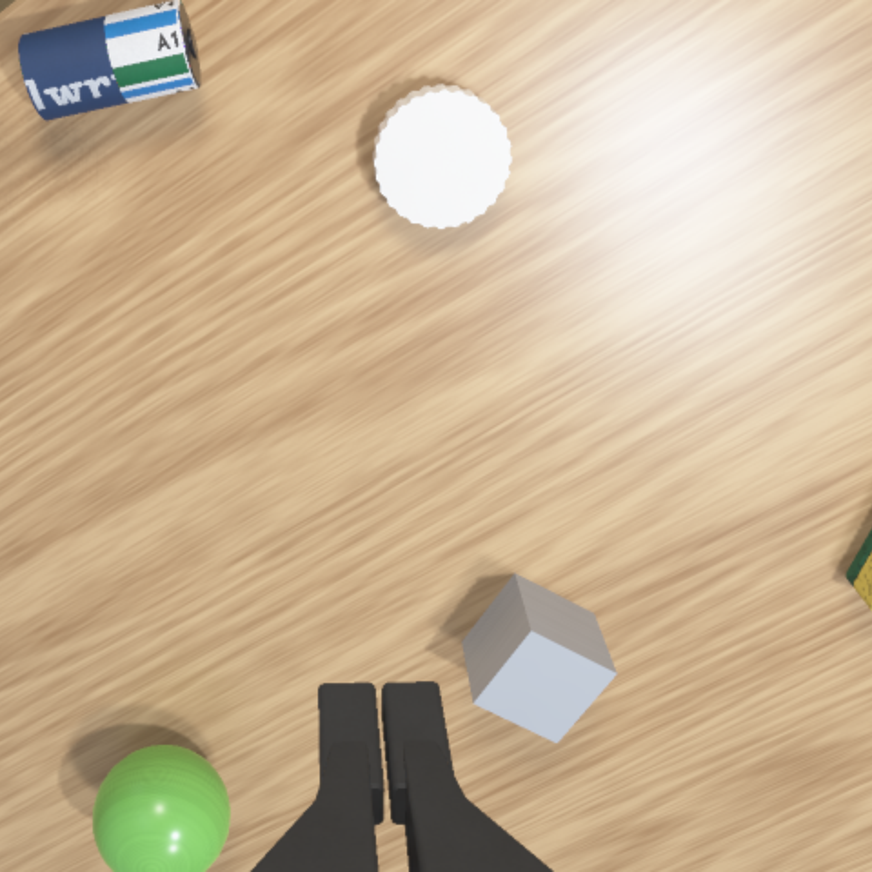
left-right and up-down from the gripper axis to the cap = Right: 1.3 in; up: 1.6 in.
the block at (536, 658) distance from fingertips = 9.4 in.
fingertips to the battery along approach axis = 7.9 in.
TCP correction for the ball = Left: 2.7 in; down: 8.1 in.
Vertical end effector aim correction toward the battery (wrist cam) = Up.
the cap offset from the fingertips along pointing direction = 8.3 in.
